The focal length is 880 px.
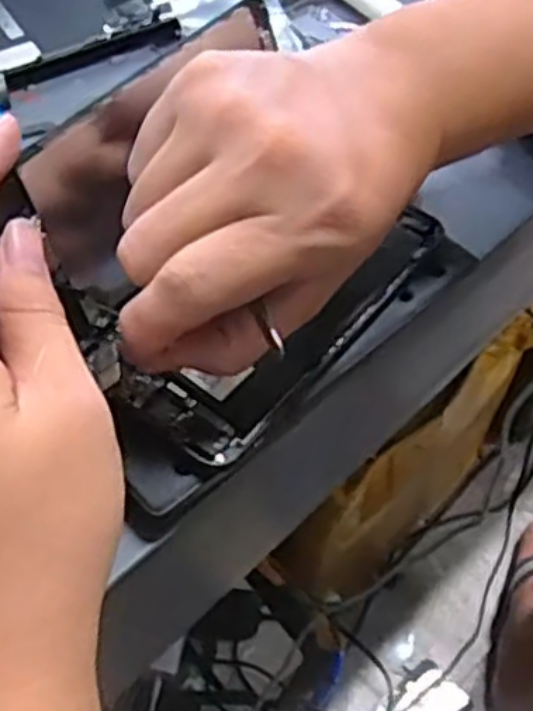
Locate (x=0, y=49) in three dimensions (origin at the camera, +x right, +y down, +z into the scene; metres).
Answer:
(-0.138, -0.158, 0.444)

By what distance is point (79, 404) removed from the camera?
0.832ft

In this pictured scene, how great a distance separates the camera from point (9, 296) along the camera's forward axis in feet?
0.882

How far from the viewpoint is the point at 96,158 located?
33.4cm

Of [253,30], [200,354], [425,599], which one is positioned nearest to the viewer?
[200,354]

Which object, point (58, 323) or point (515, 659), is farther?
point (515, 659)

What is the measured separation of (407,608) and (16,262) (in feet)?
2.822

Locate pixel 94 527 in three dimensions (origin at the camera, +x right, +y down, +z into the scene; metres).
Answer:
(-0.049, 0.049, 0.250)

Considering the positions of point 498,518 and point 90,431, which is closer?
point 90,431

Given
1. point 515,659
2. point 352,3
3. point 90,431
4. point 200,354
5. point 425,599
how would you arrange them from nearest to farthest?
point 90,431 → point 200,354 → point 352,3 → point 515,659 → point 425,599

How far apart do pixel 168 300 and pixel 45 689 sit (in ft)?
0.377

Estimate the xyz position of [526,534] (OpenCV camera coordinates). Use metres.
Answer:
(0.307, 0.212, 1.092)

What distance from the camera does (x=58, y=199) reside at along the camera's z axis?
1.083 ft

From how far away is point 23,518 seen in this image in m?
0.233

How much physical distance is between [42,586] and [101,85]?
306mm

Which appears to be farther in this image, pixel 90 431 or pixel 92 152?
pixel 92 152

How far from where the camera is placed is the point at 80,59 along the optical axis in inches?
17.86

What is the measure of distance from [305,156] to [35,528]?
133 millimetres

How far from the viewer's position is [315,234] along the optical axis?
270mm

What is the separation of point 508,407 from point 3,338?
0.961m

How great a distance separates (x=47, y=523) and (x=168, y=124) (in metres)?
0.132

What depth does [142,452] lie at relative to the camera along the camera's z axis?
31.0 centimetres

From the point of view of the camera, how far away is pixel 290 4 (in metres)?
0.498
